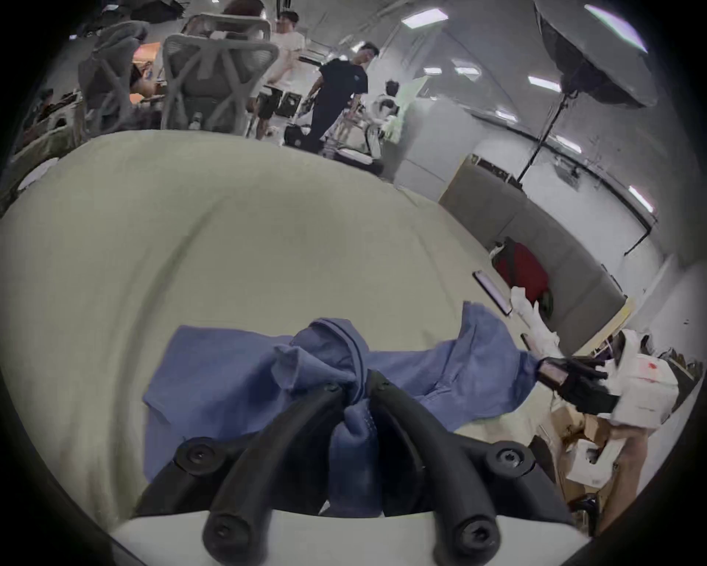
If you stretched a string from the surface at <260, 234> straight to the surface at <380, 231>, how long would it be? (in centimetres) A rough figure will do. Straight line: 27 centimetres.
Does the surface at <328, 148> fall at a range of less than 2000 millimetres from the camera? no
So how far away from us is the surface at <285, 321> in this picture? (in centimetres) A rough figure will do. Depth: 20 centimetres.
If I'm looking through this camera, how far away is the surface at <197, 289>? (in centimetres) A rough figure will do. That's 18 centimetres.
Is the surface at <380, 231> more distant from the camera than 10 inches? yes
